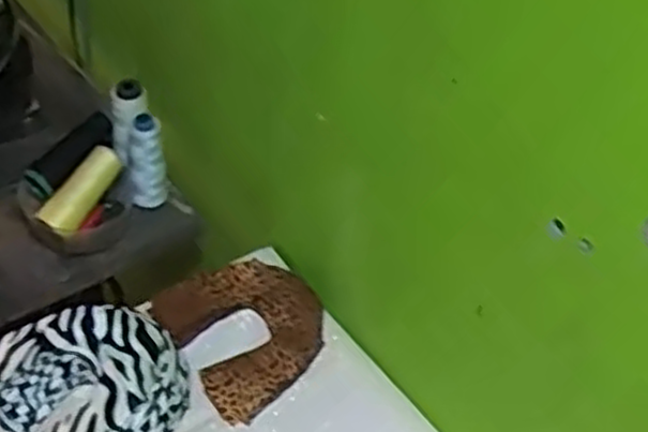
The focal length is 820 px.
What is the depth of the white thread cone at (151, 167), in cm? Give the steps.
Edge pixels: (139, 114), (153, 209)
Actual size ≈ 10.9 cm
Apparent size = √((153 − 139)² + (209 − 114)²) = 96 px
Distance = focal length × actual size ÷ apparent size = 820 × 10.9 ÷ 96 = 93.1 cm
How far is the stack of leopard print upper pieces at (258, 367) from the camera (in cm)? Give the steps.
Edge pixels: (166, 288), (254, 418)
Actual size ≈ 16.1 cm
Apparent size = √((254 − 166)² + (418 − 288)²) = 157 px
Distance = focal length × actual size ÷ apparent size = 820 × 16.1 ÷ 157 = 84.1 cm
